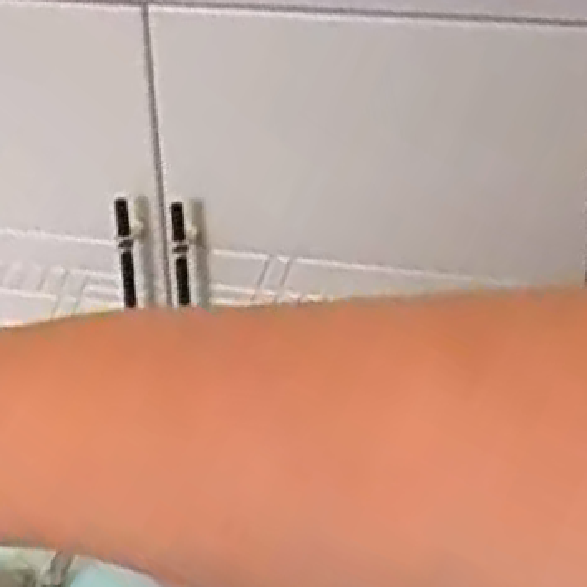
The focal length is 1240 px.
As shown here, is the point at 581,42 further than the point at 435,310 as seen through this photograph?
Yes

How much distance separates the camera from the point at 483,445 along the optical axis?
0.28 metres

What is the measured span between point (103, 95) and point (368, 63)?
24.1 centimetres

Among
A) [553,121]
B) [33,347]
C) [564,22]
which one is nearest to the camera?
[33,347]

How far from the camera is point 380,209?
1.35 metres

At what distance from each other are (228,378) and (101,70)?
808 mm

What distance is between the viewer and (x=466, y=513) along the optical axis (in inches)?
11.16

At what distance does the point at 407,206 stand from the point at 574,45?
0.40 metres

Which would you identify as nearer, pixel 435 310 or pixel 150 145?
pixel 435 310

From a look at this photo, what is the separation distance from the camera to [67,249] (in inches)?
46.19

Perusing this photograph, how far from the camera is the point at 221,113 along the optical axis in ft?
4.36

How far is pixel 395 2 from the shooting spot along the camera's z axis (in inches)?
36.87

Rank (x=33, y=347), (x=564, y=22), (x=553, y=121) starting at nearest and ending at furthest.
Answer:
(x=33, y=347) → (x=564, y=22) → (x=553, y=121)

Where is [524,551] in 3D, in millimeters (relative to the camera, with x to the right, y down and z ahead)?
(53, 59, 286)

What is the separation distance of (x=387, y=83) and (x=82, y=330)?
2.892ft

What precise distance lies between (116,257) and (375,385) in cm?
88.8

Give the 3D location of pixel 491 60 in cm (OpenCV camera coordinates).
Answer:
(16.4, -19.3, 101.2)

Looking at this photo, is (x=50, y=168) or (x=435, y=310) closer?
(x=435, y=310)

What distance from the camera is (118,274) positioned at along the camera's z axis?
3.848ft

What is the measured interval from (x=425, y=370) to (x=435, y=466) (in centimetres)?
2.2

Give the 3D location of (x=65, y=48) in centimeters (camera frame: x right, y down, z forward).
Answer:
(-19.3, -20.8, 104.6)

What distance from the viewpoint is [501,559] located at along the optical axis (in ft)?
0.94

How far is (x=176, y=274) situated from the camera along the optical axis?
1154 millimetres
